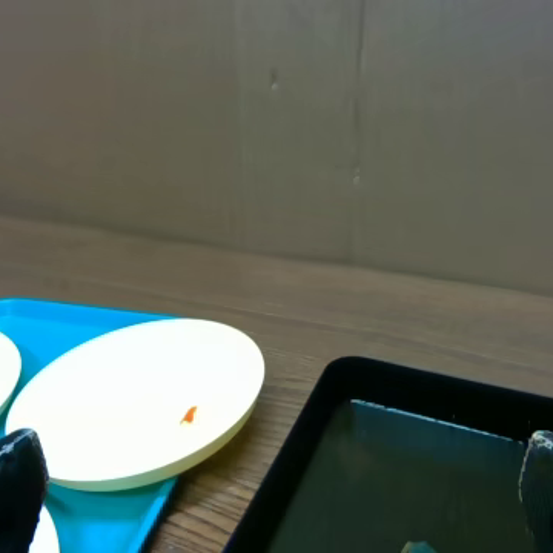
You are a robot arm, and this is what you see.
the black tray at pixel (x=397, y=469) left or right of hand:
Right.
forward gap from the gripper tips along the tool axis to the black tray:
0.173 meters.
Image-frame vertical shift to point the gripper at the black tray:
Down.
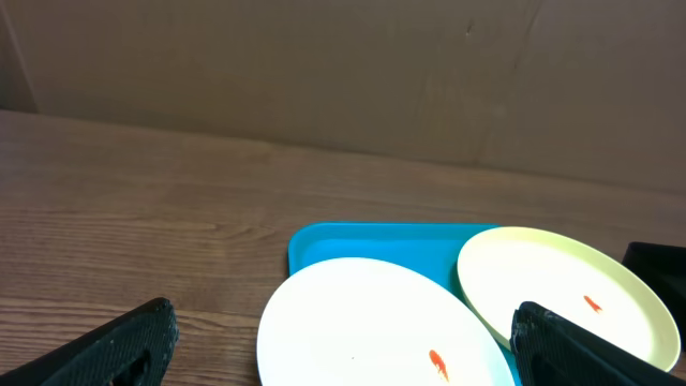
the tray at pixel (x=418, y=246) left or right of hand:
Right.
forward gap from the gripper tips along the tool axis to the tray at pixel (x=418, y=246):
0.264 meters.
